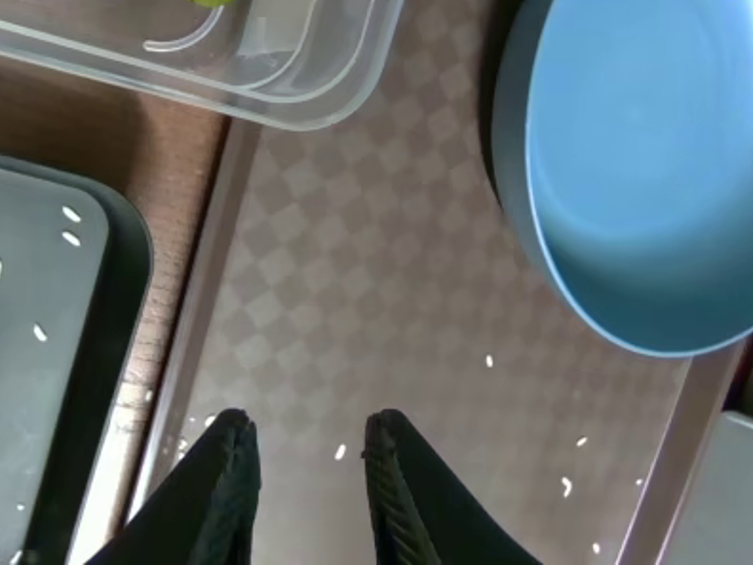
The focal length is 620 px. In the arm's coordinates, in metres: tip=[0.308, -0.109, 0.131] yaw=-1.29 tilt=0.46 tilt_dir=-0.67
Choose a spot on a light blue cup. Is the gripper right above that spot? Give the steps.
Light blue cup: pixel (695, 73)
Spot straight below the gripper: (157, 248)
Error right in the picture ≈ 0.251 m
Error up in the picture ≈ 0.067 m
Picture right, in the arm's axes = (cos(yaw), sin(yaw)) = (cos(-1.29), sin(-1.29)) = (0.277, -0.961)
Picture up, in the arm's axes = (-sin(yaw), cos(yaw)) = (0.961, 0.277)
Move = error right * picture right + error up * picture up = 0.251 * (0.277, -0.961) + 0.067 * (0.961, 0.277) = (0.134, -0.223) m
Target = tip + move = (0.308, -0.109) + (0.134, -0.223) = (0.442, -0.332) m
Length of the move = sqrt(0.134^2 + (-0.223)^2) = 0.260 m
Lined up (within 0.02 m)? 0.260 >= 0.02, so no
